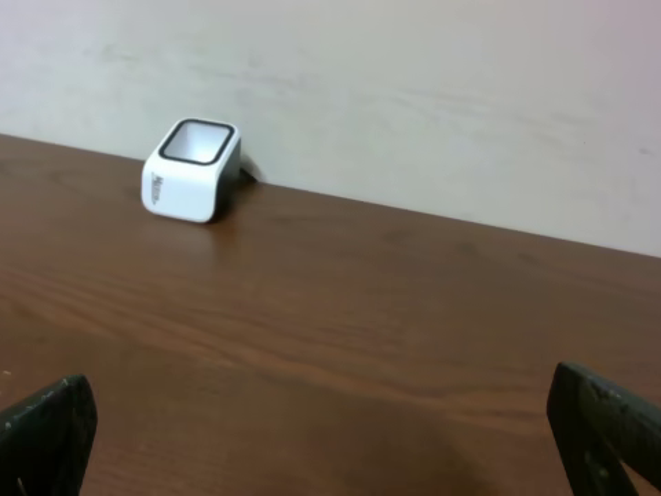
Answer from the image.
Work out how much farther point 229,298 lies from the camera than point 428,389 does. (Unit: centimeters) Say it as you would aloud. six centimetres
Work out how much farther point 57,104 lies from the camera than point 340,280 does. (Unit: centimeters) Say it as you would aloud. nineteen centimetres
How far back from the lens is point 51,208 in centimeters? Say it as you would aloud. forty-nine centimetres
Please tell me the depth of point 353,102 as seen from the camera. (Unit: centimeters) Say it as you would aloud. fifty-six centimetres
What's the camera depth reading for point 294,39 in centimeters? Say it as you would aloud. fifty-four centimetres
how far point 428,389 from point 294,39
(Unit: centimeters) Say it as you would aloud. forty-three centimetres
